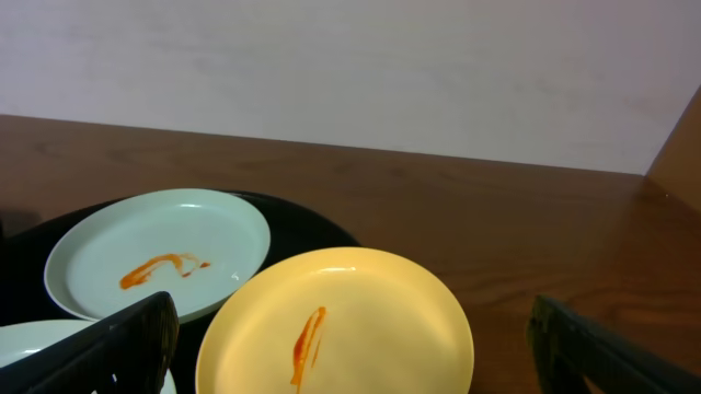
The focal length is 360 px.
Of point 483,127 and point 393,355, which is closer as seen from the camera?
point 393,355

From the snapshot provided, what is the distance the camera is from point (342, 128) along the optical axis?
1.962 ft

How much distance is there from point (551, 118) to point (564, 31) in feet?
0.453

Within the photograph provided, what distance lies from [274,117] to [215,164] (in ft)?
0.439

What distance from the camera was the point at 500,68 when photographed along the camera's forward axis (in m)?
0.559

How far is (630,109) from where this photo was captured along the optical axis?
591 mm

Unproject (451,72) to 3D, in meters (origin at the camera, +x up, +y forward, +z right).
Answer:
(0.194, 0.561, 0.165)

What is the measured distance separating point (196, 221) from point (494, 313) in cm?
31.0

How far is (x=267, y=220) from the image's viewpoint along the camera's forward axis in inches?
15.48

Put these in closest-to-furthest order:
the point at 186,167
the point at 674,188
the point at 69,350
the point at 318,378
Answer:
the point at 69,350, the point at 318,378, the point at 186,167, the point at 674,188

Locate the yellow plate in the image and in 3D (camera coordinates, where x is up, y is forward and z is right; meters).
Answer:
[362, 317], at (-0.097, 0.280, 0.012)

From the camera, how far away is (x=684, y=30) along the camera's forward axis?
0.529 metres

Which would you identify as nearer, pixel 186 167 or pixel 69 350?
pixel 69 350

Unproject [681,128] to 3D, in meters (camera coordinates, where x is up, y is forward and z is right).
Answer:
(0.111, 0.583, 0.553)

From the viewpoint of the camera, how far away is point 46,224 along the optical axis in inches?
13.35

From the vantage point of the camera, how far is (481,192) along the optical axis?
52.3 centimetres

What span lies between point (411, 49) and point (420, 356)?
0.446 metres

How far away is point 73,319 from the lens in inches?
10.55
